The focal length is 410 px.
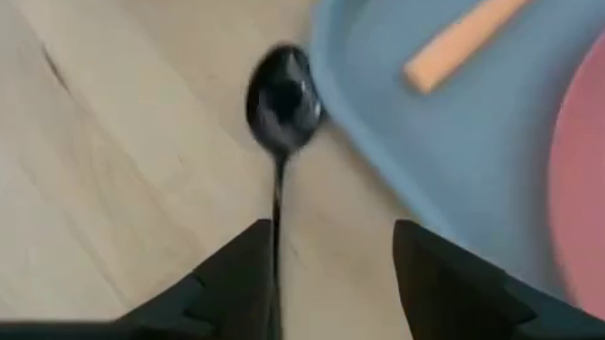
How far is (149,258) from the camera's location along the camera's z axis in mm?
223

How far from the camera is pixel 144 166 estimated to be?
0.745 feet

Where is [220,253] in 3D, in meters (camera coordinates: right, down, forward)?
(-0.017, 0.017, 0.083)

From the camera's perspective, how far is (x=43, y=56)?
22.2 cm

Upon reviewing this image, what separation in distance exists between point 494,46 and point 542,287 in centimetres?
14.2

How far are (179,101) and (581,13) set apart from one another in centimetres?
24.9

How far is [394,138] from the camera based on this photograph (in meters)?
0.228

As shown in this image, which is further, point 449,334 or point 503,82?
point 503,82

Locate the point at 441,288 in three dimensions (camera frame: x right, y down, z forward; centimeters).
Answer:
(2.7, 2.3, 7.9)

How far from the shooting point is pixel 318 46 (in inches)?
7.84

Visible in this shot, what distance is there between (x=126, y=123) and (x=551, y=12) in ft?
0.857

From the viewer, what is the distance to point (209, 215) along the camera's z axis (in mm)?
227

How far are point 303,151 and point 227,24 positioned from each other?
0.272 ft

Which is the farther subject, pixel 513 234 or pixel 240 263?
pixel 513 234

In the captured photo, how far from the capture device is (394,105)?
0.756 ft

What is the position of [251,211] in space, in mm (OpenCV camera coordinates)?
(-28, 23, 229)

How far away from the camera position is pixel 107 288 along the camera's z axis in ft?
0.706

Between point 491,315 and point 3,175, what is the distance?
0.243m

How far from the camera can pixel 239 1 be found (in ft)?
0.755

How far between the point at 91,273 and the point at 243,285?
0.178 m
